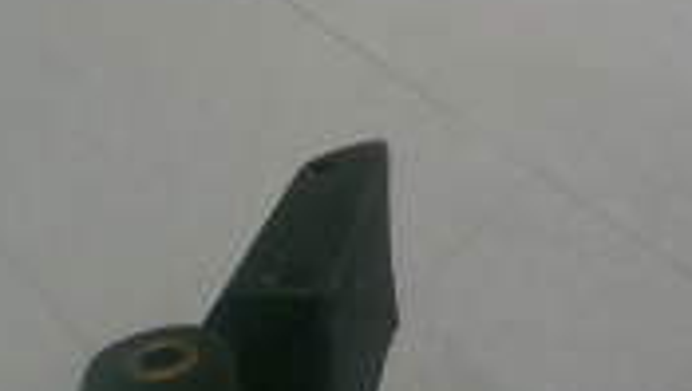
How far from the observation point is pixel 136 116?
22.1 cm

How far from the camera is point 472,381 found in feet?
0.533

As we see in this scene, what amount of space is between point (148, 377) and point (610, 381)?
0.361 feet

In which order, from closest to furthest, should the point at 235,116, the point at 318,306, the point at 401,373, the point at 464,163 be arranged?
1. the point at 318,306
2. the point at 401,373
3. the point at 464,163
4. the point at 235,116

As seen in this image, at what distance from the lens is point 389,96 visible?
0.210 m

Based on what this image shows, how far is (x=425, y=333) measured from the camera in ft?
0.559

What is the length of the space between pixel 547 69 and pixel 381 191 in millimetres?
121

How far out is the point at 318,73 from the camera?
0.219 metres

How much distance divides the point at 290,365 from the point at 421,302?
0.101 metres

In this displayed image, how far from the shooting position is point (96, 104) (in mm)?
226

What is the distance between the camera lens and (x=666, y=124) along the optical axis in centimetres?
18.9

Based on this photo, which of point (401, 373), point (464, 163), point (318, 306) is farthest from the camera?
point (464, 163)

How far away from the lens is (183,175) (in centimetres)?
20.6

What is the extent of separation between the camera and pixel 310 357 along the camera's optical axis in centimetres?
7.6

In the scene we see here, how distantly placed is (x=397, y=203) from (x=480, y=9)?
0.214 ft

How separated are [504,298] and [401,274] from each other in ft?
0.072

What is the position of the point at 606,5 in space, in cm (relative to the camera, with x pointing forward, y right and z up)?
(21.6, 6.8, 5.0)

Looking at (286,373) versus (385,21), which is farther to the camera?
(385,21)

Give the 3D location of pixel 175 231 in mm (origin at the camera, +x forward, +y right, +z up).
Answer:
(197, -36, -8)

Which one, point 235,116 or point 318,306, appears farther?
point 235,116

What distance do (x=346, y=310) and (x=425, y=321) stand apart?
3.65 inches

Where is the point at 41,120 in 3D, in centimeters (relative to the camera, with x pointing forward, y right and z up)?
(22.6, -7.3, 1.9)

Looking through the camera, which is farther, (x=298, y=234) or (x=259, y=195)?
(x=259, y=195)
